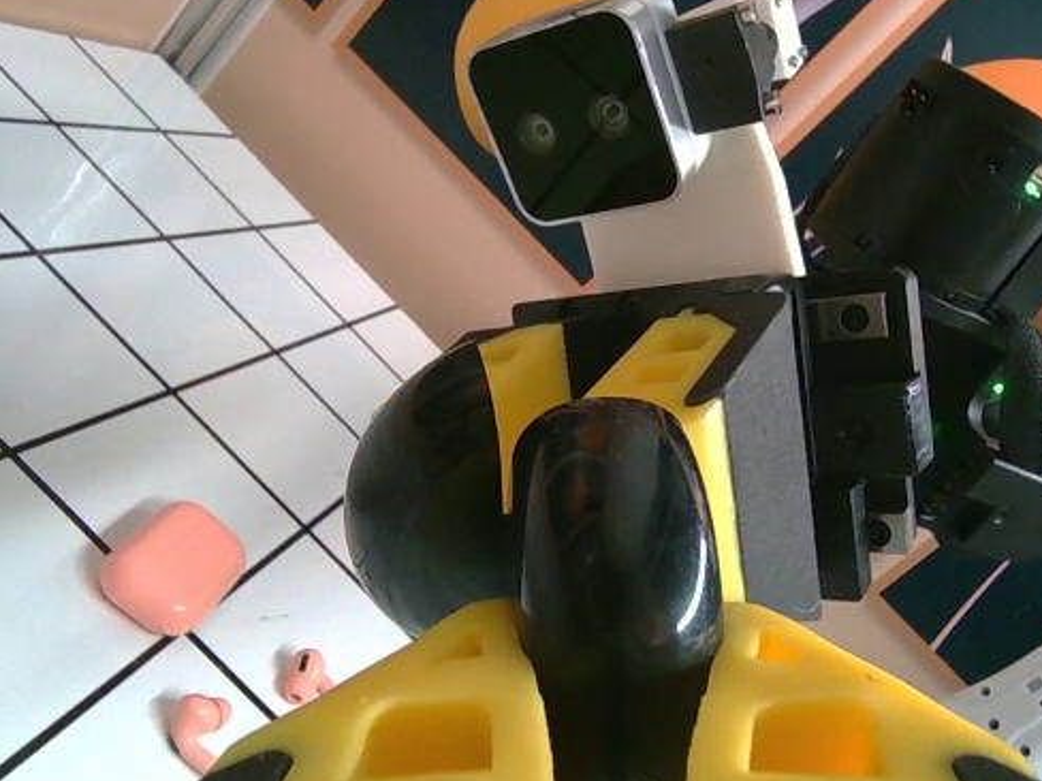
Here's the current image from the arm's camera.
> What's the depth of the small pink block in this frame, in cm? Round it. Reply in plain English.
34 cm from the camera.
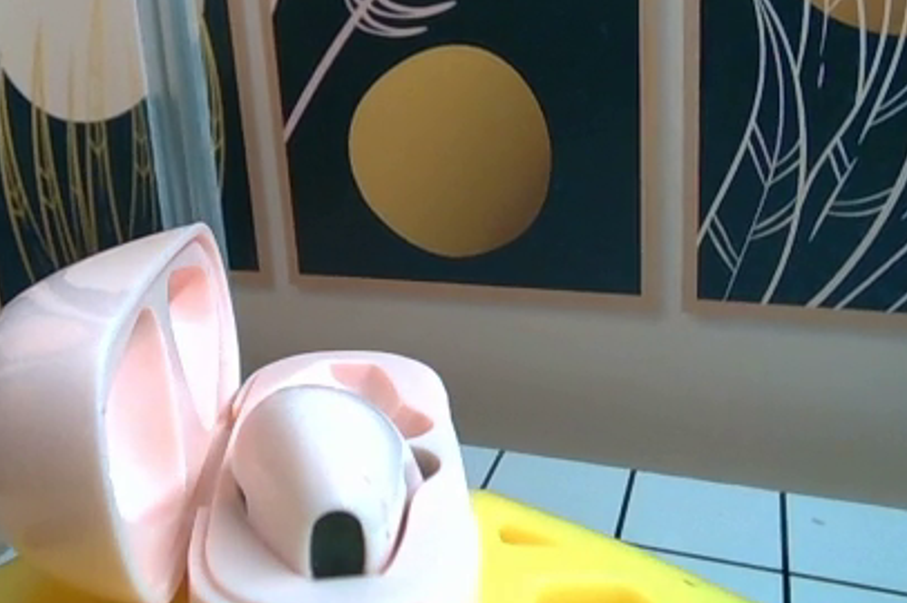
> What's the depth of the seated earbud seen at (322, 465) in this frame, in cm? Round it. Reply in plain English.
6 cm from the camera.
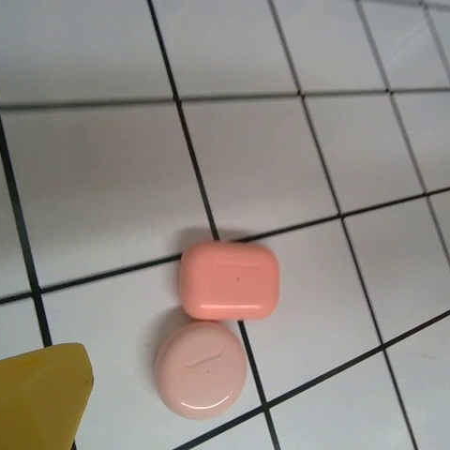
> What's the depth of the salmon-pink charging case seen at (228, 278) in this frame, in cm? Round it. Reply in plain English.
21 cm from the camera.
